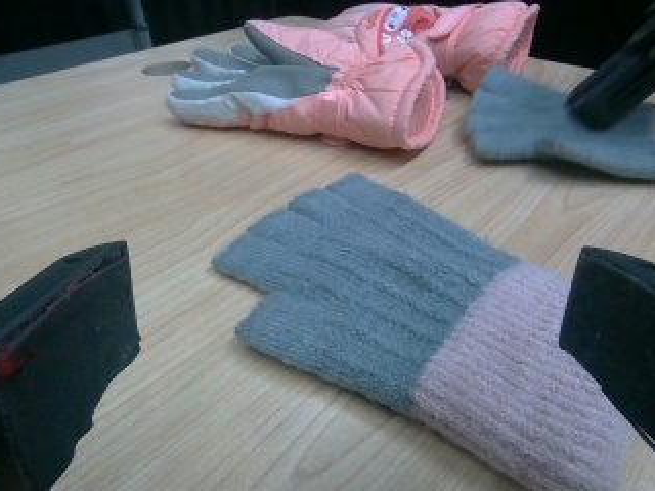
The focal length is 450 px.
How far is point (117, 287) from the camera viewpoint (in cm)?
8.3

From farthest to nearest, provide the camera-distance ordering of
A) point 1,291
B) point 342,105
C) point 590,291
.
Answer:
point 342,105
point 1,291
point 590,291

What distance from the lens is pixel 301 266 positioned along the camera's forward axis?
185 millimetres

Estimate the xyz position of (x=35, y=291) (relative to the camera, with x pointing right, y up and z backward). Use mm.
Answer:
(-46, -7, -68)

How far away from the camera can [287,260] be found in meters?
0.189

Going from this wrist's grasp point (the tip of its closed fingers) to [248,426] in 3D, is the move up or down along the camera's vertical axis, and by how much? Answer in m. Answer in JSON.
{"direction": "down", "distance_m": 0.049}

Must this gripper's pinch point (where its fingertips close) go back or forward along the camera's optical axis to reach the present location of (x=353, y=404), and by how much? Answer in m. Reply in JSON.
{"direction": "forward", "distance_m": 0.030}

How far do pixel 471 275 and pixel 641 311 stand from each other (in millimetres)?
103

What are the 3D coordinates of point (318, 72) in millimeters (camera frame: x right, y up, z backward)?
(-6, 113, -291)

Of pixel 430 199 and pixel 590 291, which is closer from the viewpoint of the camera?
pixel 590 291

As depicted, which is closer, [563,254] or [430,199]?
[563,254]

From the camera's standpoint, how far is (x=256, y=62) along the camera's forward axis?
34.4 cm

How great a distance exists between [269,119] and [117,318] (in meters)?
0.230

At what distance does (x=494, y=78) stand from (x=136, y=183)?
0.245 m

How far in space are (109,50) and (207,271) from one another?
1.677 m

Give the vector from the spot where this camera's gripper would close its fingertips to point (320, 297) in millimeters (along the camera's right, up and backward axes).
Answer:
(-7, -13, -59)

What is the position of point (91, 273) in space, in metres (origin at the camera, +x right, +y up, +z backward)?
(-0.041, -0.005, -0.076)

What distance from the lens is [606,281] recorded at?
0.267 ft

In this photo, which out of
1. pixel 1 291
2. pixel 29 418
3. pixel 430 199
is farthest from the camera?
pixel 430 199

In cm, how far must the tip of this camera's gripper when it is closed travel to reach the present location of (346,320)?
5.2

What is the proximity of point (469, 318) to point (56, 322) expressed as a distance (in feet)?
0.434

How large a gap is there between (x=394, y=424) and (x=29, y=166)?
277mm

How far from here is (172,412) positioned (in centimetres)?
14.1

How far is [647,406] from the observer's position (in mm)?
74

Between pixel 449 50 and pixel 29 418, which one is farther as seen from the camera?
pixel 449 50

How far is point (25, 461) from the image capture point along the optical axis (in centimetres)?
5.9

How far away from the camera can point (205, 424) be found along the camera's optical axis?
0.138m
